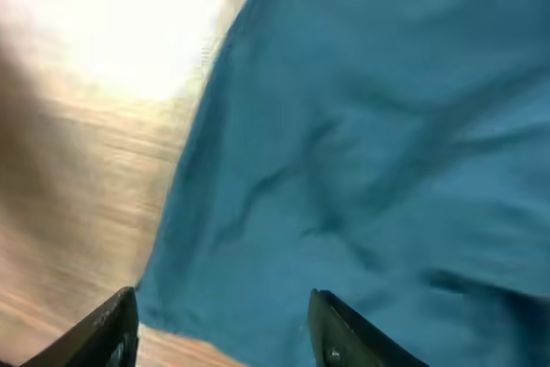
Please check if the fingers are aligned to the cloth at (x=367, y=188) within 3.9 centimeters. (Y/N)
N
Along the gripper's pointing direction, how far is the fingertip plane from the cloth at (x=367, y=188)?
approximately 107 millimeters
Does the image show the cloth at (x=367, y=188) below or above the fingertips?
above
